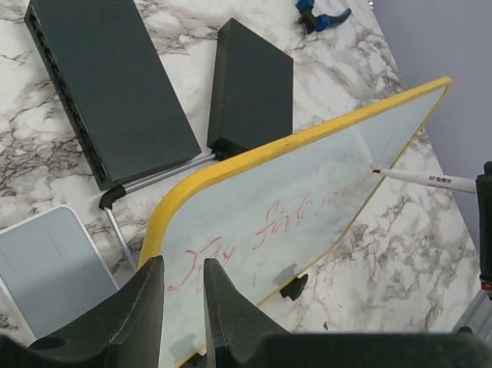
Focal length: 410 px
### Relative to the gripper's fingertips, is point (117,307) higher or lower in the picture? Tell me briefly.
Point (117,307) is lower in the picture.

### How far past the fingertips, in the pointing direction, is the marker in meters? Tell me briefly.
Looks like 0.132 metres.

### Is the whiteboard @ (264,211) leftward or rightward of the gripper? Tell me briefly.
I'm going with right.

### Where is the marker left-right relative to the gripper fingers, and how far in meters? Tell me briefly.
That's 0.183 metres right.

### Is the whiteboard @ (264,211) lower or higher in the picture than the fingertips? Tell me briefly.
The whiteboard @ (264,211) is higher in the picture.

